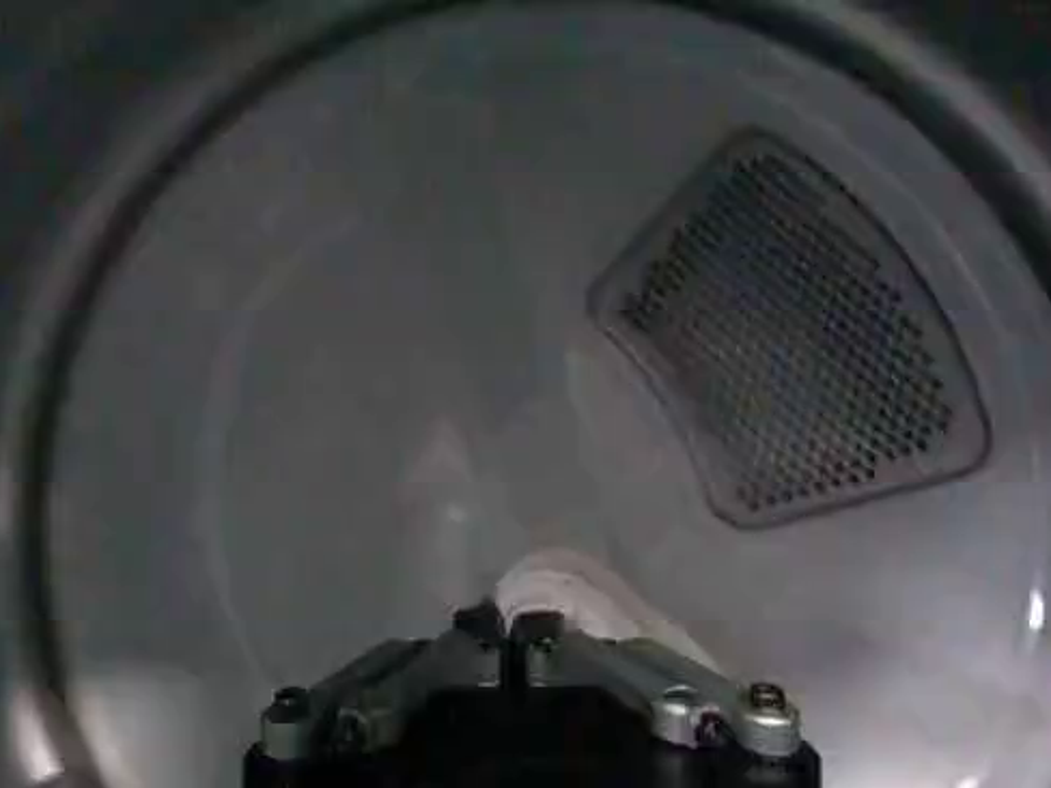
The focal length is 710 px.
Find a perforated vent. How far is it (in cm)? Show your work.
Pixel: (785, 326)
Edge pixels: (687, 181), (881, 494)
Apparent span = sqrt((881 - 687)**2 + (494 - 181)**2) = 368 px
True span ~ 22.3 cm
Depth = focal length * true span / apparent span = 710 * 22.3 / 368 = 43.0 cm
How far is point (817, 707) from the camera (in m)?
0.420
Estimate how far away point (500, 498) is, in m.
0.459
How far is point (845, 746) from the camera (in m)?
0.415
